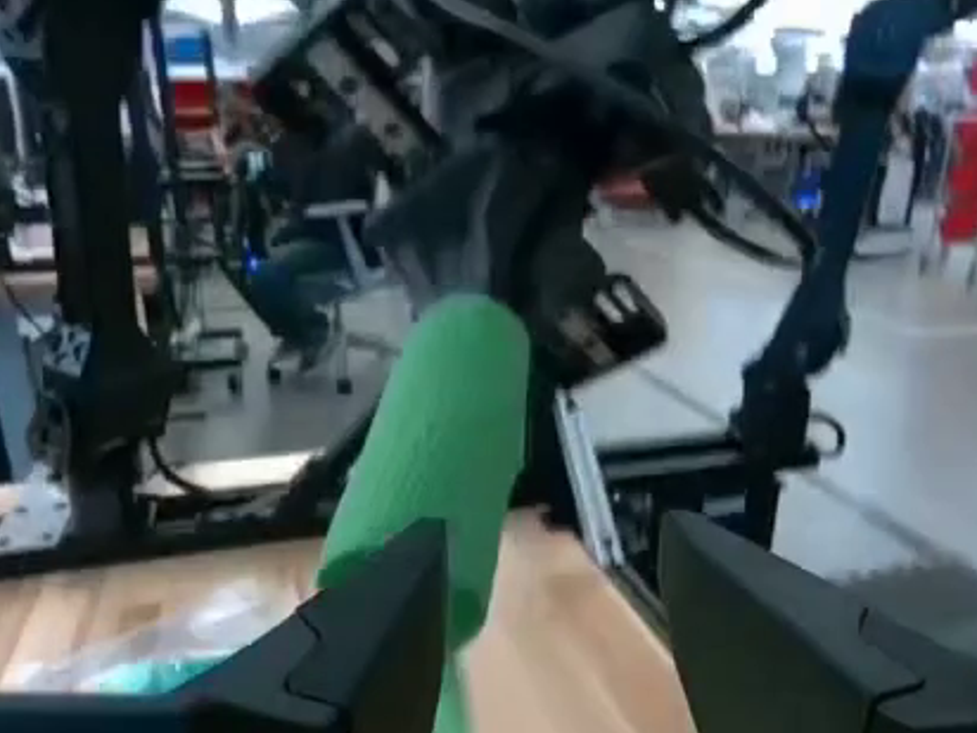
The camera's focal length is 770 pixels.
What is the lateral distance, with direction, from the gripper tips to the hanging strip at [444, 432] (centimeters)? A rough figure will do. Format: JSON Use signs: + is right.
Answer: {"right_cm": -2}
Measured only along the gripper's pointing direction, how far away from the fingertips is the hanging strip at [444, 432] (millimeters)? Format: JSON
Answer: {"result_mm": 63}
